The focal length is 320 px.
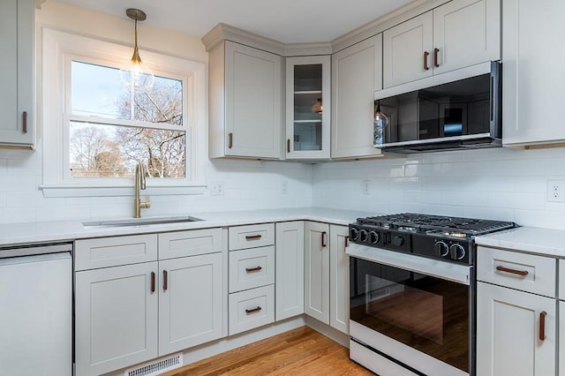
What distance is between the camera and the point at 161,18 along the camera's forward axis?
241cm

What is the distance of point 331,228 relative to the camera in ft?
7.88

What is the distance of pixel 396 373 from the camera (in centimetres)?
190

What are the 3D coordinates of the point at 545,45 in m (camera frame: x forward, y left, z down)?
(1.61, -1.30, -0.71)

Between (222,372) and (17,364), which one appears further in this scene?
(222,372)

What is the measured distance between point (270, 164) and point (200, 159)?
2.30 ft

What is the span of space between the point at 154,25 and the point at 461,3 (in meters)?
2.14

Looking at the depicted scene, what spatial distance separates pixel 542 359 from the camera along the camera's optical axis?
4.51 feet

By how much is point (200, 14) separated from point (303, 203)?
193 cm

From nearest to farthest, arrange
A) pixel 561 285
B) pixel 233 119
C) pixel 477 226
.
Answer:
pixel 561 285 → pixel 477 226 → pixel 233 119

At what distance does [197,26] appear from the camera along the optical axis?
2.52 m

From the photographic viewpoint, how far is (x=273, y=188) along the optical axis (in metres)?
3.18

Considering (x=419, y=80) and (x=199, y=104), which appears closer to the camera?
(x=419, y=80)

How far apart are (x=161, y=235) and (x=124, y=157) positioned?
850mm

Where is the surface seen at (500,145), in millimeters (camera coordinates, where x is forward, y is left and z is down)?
(1859, -1246, -245)

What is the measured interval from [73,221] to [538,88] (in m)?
2.85

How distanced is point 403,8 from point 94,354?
2.87 meters

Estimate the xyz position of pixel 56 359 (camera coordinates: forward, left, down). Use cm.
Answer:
(165, 115, 87)

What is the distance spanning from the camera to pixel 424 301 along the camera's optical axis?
1.76m

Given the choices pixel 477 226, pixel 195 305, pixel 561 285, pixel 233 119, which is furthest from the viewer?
pixel 233 119

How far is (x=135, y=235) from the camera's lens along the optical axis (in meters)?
1.93

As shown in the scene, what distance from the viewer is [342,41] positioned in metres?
2.69

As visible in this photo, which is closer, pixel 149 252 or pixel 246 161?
pixel 149 252
